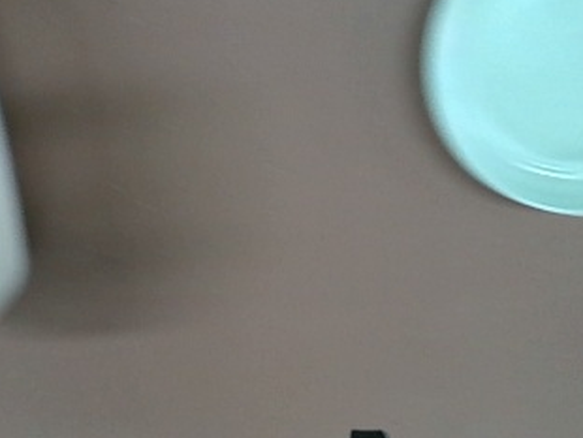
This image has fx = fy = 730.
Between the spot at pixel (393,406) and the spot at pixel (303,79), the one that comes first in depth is the spot at pixel (303,79).
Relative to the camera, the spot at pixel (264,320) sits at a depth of 21.2 in.
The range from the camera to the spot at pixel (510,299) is 20.8 in.
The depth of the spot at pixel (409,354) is 21.5 in.
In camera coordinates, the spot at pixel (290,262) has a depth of 20.6 in.
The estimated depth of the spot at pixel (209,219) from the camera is 20.1 in.
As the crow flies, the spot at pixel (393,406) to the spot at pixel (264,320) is 4.6 in.
